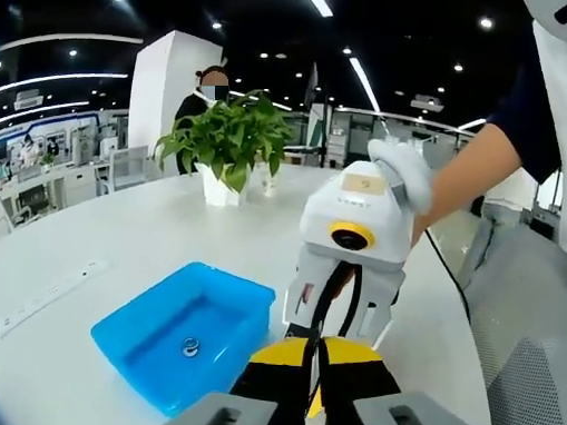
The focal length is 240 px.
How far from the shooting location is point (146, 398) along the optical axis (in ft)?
0.339

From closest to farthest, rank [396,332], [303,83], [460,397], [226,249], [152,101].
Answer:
[460,397] < [396,332] < [226,249] < [152,101] < [303,83]

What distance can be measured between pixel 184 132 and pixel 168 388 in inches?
23.16

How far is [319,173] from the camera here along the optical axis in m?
1.505

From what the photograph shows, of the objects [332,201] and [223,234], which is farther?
[223,234]

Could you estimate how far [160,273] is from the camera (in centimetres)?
33.2

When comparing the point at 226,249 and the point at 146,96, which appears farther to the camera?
the point at 146,96

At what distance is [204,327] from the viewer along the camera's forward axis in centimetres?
23.5

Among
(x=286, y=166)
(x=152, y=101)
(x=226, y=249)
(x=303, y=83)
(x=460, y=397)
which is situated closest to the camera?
(x=460, y=397)

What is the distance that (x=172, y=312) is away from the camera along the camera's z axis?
9.41 inches

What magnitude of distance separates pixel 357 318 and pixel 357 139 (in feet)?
18.455

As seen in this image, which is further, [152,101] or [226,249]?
[152,101]

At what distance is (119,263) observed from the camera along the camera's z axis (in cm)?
34.1

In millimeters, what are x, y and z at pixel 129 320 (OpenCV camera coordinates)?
(-162, 104, 184)

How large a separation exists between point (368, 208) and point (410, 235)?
4.6 centimetres

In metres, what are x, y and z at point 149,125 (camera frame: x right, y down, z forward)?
(-1.889, -1.238, 2.745)

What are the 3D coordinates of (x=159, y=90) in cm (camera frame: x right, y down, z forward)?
(-170.7, -165.7, 255.0)

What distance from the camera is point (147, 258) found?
367 millimetres

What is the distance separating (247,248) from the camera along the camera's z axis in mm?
438

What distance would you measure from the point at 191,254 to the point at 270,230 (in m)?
0.191

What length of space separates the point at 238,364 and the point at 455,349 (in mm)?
253

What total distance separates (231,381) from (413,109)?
6.114 m

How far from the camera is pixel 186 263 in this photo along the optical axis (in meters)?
0.369
